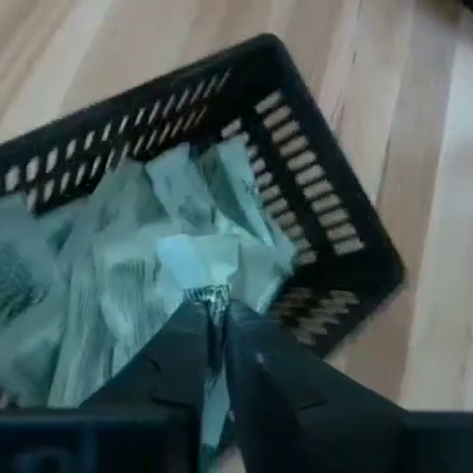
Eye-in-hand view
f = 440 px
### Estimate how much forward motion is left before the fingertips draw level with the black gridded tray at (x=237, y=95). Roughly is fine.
approx. 10 cm

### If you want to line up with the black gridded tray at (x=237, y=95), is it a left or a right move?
right

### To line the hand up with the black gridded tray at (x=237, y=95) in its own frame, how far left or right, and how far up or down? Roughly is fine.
right 1 cm and up 5 cm

